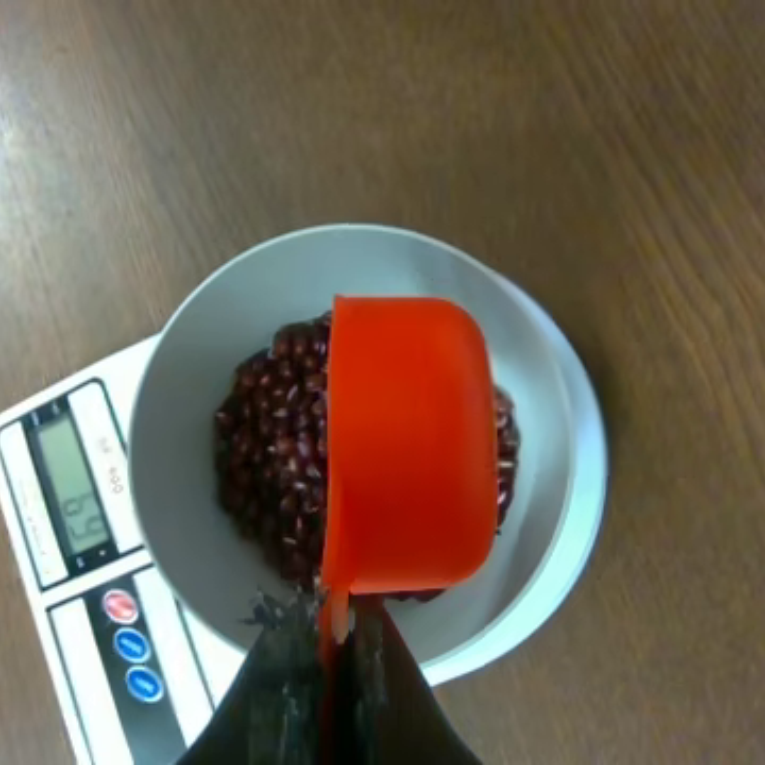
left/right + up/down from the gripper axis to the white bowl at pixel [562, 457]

right by 56 mm / down by 20 mm

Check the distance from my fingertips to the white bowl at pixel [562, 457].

about 101 mm

